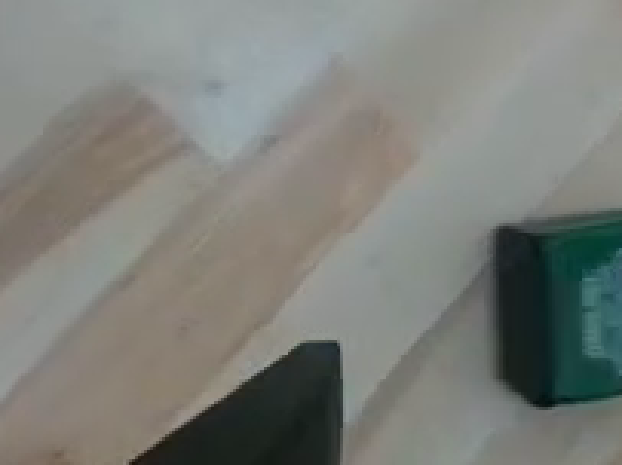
What's the distance from my viewpoint to the spot at (x=464, y=29)? Roughly is fine.
32 centimeters

Find the real distance, not the image one, between the spot at (x=314, y=163) and the spot at (x=206, y=230). Roughly is fine.
4 centimeters

Could you tell me how far apart the spot at (x=258, y=172) and the spot at (x=261, y=22) really are? Roughly is fine.
5 centimeters

Quick one: depth of the spot at (x=258, y=172)? Roughly is fine.
31 centimeters

